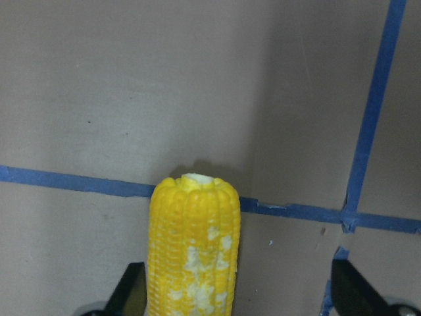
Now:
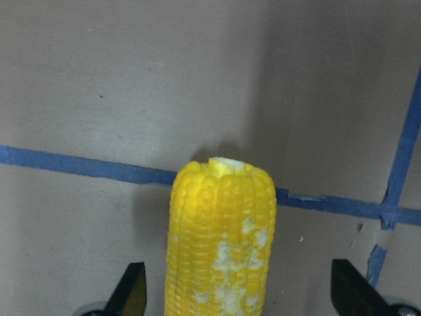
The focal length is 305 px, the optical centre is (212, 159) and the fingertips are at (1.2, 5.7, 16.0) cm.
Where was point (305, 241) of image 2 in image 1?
[274, 245]
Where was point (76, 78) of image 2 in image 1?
[67, 106]
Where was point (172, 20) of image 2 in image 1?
[149, 56]
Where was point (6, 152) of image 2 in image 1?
[7, 171]
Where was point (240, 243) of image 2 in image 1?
[207, 248]
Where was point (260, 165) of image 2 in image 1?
[230, 179]
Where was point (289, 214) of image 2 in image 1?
[258, 221]
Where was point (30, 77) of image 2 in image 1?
[27, 107]
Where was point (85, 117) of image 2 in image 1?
[75, 140]
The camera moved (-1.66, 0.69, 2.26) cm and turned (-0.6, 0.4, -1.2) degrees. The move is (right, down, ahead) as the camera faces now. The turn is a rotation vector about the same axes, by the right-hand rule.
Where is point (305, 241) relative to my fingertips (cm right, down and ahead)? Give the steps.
In image 1: (274, 245)
Lens distortion: small
With the camera's turn undone = (274, 245) rotated by (0.6, -0.4, 1.2) degrees = (270, 243)
Shift in x = 270 - 305 = -35 px
Pixels from centre = 270 - 212 = 58 px
Depth = (focal length * move right - pixels from centre * move ahead) / shift = (305 * (-1.66) - 58 * 2.26) / (-35) = (-506.3 - 131.08) / (-35) = -637.38 / (-35) = 18.2 cm
Right of the camera = (x - centre x) * depth / focal length = (305 - 212) * 18.2 / 305 = 5.5 cm
Down from the camera = (y - centre y) * depth / focal length = (241 - 159) * 18.2 / 305 = 4.9 cm
From the fingertips = (right, down, depth) - fingertips = (5.5, 4.9, 18.2) - (1.2, 5.7, 16.0) = (4.3, -0.8, 2.2) cm
Between the fingers? no
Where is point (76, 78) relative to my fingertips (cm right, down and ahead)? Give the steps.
In image 1: (67, 106)
Lens distortion: small
With the camera's turn undone = (67, 106) rotated by (0.6, -0.4, 1.2) degrees = (65, 99)
Shift in y = 99 - 78 = 21 px
Pixels from centre = 99 - 159 = -60 px
Depth = (focal length * move down - pixels from centre * move ahead) / shift = (305 * 0.69 - (-60) * 2.26) / 21 = (210.45 - (-135.6)) / 21 = 346.05 / 21 = 16.5 cm
Right of the camera = (x - centre x) * depth / focal length = (76 - 212) * 16.5 / 305 = -7.4 cm
Down from the camera = (y - centre y) * depth / focal length = (78 - 159) * 16.5 / 305 = -4.4 cm
From the fingertips = (right, down, depth) - fingertips = (-7.4, -4.4, 16.5) - (1.2, 5.7, 16.0) = (-8.6, -10.1, 0.5) cm
Between the fingers? no
